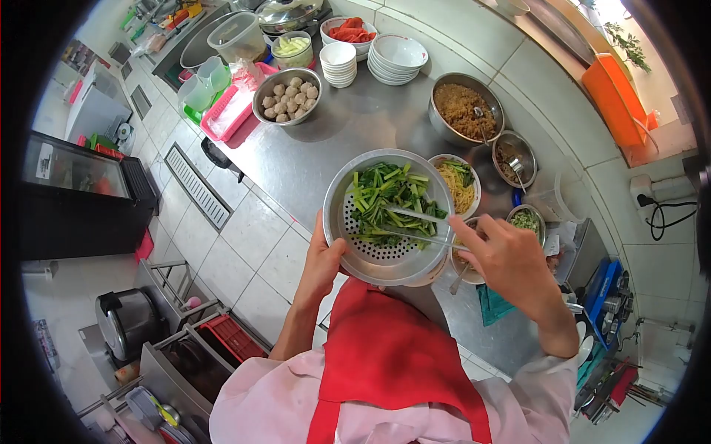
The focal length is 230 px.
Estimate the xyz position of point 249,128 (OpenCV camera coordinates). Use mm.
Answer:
(-357, -290, 574)

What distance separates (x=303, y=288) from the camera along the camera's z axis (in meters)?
0.315

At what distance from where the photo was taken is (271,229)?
4.801ft

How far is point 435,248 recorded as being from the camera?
0.415m

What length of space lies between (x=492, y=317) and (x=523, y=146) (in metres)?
0.540

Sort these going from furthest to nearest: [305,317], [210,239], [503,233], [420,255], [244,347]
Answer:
[210,239], [244,347], [420,255], [305,317], [503,233]

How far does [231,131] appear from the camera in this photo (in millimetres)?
547

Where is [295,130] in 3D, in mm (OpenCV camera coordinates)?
(-204, -262, 575)

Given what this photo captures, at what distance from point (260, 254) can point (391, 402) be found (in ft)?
4.840

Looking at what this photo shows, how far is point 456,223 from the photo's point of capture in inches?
10.29

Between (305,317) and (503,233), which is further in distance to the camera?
(305,317)

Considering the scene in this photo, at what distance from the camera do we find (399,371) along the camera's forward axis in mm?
230

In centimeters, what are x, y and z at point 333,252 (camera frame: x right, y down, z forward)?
(-5.0, 4.1, 32.4)

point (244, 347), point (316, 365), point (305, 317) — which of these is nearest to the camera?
point (316, 365)

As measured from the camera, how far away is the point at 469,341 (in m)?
0.568

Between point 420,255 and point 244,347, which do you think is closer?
point 420,255

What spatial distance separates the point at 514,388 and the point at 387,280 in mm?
299

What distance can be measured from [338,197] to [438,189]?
17.6 cm

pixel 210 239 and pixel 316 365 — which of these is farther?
pixel 210 239

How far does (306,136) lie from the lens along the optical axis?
0.578 m

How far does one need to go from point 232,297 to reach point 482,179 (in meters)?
1.756

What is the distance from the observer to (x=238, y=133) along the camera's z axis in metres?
0.572

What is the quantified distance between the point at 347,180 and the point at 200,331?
52.46 inches
